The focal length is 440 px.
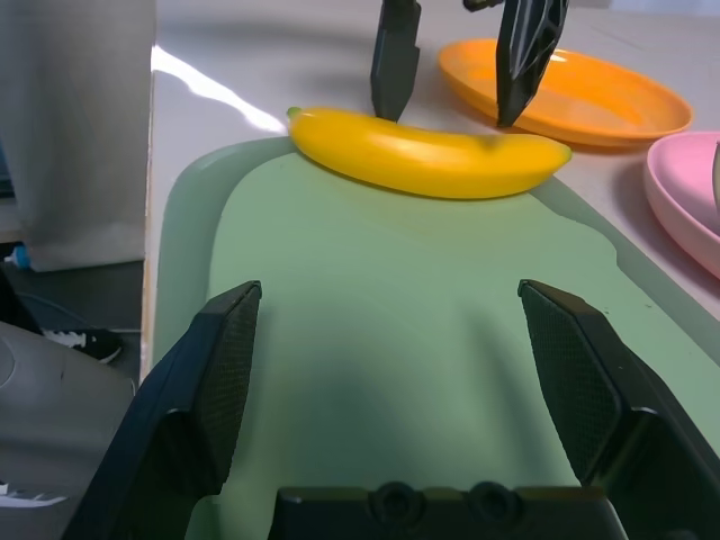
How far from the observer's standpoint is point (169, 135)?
0.249 meters

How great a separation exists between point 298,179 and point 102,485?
0.178 meters

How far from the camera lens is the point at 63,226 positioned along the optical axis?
3.604 feet

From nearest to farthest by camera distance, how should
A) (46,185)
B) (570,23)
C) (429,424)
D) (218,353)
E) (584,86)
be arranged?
(218,353)
(429,424)
(584,86)
(570,23)
(46,185)

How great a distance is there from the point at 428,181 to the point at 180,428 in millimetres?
173

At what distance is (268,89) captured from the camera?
31.3 cm

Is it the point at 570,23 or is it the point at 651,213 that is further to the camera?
the point at 570,23

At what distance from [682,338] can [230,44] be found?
1.232 feet

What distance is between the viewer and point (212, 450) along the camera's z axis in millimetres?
84

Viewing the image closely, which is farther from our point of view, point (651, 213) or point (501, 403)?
point (651, 213)

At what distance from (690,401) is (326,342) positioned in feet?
0.414

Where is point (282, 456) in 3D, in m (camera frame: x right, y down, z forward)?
(-0.020, 0.052, 0.122)

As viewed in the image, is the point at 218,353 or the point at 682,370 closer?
the point at 218,353

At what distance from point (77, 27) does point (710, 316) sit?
1.048 m

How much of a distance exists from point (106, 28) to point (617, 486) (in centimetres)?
105.4

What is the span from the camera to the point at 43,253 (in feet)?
3.703

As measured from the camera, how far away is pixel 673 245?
0.218 metres

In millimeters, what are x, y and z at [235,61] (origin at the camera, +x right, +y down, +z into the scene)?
(-92, -163, 344)

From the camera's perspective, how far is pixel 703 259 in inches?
7.89

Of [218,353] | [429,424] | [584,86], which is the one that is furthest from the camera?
[584,86]

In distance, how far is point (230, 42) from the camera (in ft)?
1.233

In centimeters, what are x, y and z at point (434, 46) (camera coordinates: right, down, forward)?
(8.2, -22.5, 44.5)

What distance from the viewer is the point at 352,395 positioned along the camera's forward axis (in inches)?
5.52
